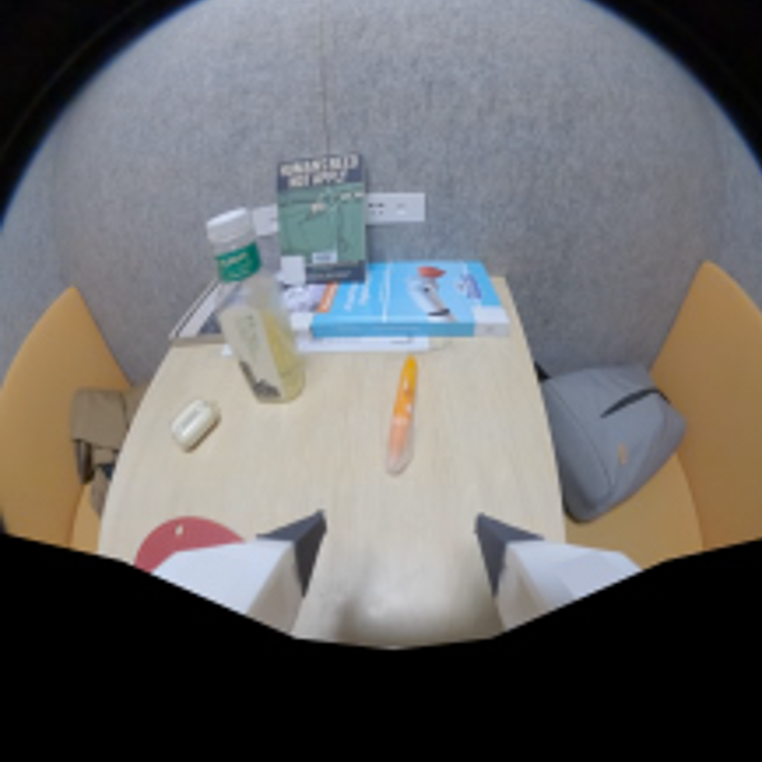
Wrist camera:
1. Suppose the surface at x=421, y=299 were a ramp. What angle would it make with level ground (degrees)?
1°
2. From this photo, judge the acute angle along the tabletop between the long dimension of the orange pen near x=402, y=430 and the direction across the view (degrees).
81°
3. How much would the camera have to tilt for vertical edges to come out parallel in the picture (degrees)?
45°
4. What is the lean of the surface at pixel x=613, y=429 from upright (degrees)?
76°
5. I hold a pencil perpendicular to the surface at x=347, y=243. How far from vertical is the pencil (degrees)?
74°
